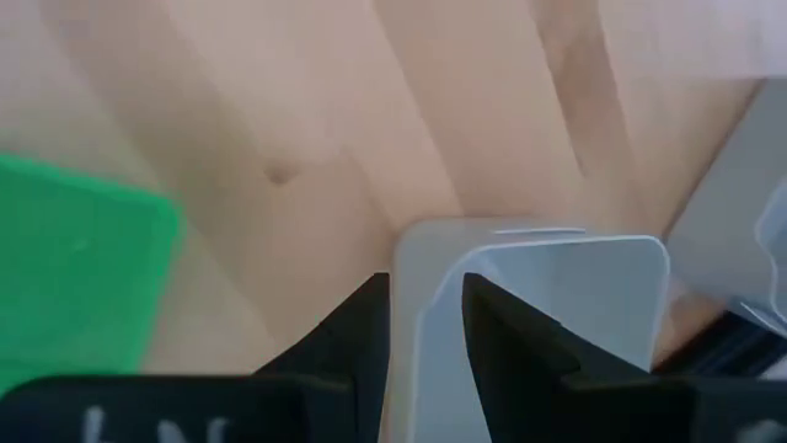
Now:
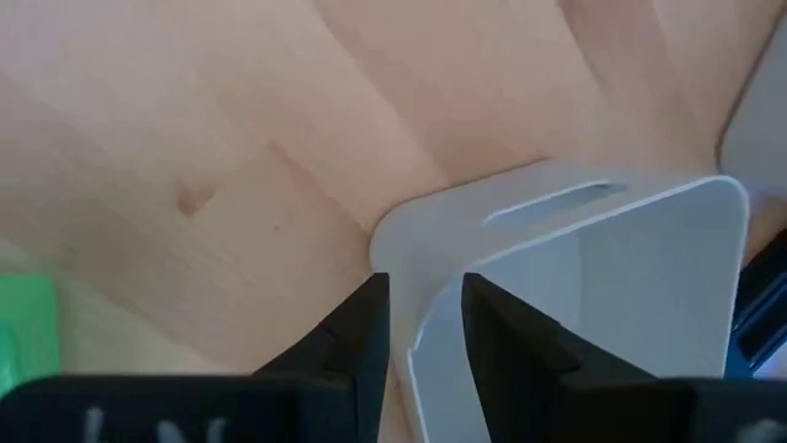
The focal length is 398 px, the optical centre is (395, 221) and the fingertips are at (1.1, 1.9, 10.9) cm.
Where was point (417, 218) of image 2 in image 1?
[437, 232]
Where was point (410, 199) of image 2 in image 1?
[434, 217]
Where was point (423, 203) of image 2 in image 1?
[443, 222]
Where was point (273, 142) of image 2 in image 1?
[350, 148]
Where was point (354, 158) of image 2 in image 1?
[402, 173]
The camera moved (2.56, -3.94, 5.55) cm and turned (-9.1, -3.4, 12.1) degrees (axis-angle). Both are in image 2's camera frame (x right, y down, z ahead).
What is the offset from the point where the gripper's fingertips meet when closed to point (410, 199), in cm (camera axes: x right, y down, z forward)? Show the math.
In image 1: (434, 217)
Lens distortion: small
With the camera's turn undone = (434, 217) rotated by (9.1, 3.4, -12.1) degrees = (450, 142)
Shift in y = 142 - 199 = -57 px
Pixels from centre = 142 - 221 = -79 px
Depth = (focal length × move down - pixels from centre × move ahead) / shift = (398 × (-3.94) - (-79) × 5.55) / (-57) = (-1568.12 - (-438.45)) / (-57) = -1129.67 / (-57) = 19.8 cm
Right of the camera = (x - centre x) × depth / focal length = (410 - 395) × 19.8 / 398 = 0.7 cm
Down from the camera = (y - centre y) × depth / focal length = (199 - 221) × 19.8 / 398 = -1.1 cm
From the fingertips = (right, down, depth) - fingertips = (0.7, -1.1, 19.8) - (1.1, 1.9, 10.9) = (-0.4, -3.0, 8.9) cm
If I closed now, would that point be between the fingertips? no
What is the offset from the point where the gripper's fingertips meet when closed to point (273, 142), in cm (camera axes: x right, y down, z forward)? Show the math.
In image 1: (350, 148)
Lens distortion: small
With the camera's turn undone = (350, 148) rotated by (9.1, 3.4, -12.1) degrees = (351, 90)
Shift in x = 351 - 273 = 78 px
Pixels from centre = 351 - 395 = -44 px
Depth = (focal length × move right - pixels from centre × move ahead) / shift = (398 × 2.56 - (-44) × 5.55) / 78 = (1018.88 - (-244.2)) / 78 = 1263.08 / 78 = 16.2 cm
Right of the camera = (x - centre x) × depth / focal length = (273 - 395) × 16.2 / 398 = -5.0 cm
Down from the camera = (y - centre y) × depth / focal length = (142 - 221) × 16.2 / 398 = -3.2 cm
From the fingertips = (right, down, depth) - fingertips = (-5.0, -3.2, 16.2) - (1.1, 1.9, 10.9) = (-6.1, -5.1, 5.3) cm
If I closed now, would that point be between the fingertips? no
